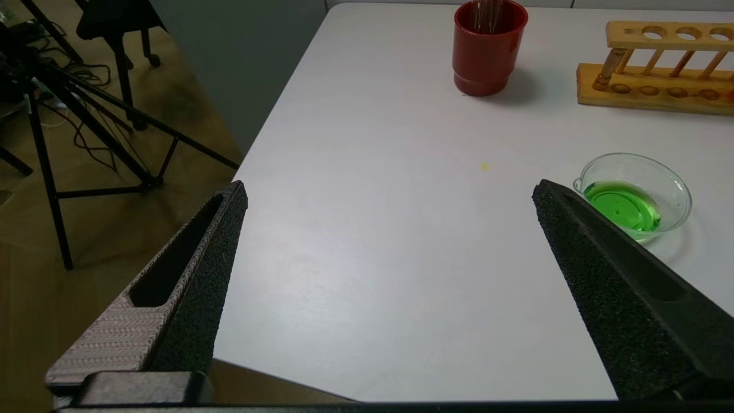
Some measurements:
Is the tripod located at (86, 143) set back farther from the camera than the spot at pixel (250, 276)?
Yes
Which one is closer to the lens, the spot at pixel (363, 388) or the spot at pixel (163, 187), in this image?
The spot at pixel (363, 388), I think.
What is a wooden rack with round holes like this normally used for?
It is normally used to hold test tubes upright.
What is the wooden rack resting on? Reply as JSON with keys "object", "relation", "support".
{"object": "wooden rack", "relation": "on", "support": "white table"}
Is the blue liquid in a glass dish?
The liquid in the glass dish is green, not blue.
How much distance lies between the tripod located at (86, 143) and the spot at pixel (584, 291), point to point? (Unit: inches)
It's about 87.0 in.
